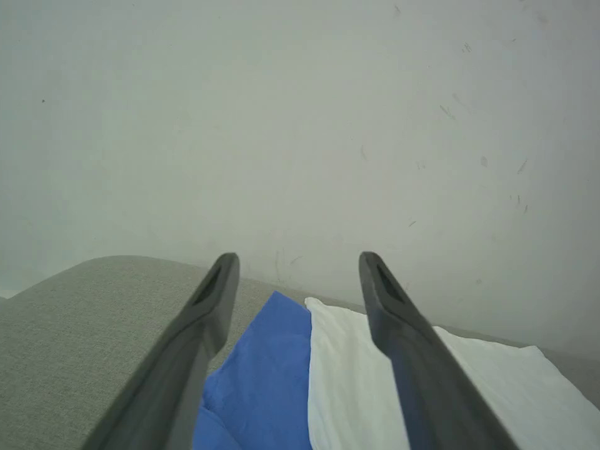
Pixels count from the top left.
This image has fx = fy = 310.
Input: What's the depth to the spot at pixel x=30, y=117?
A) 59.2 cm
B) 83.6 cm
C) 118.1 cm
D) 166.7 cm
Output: A) 59.2 cm
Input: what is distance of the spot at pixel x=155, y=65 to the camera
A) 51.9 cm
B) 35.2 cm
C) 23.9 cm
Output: A) 51.9 cm
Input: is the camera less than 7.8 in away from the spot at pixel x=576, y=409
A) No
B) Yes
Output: A) No
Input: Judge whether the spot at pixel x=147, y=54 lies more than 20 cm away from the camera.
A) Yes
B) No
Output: A) Yes
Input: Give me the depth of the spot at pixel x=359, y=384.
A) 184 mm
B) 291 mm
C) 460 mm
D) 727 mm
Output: B) 291 mm
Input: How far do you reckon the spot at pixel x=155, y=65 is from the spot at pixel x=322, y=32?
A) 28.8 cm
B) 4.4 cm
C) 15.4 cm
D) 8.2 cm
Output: A) 28.8 cm
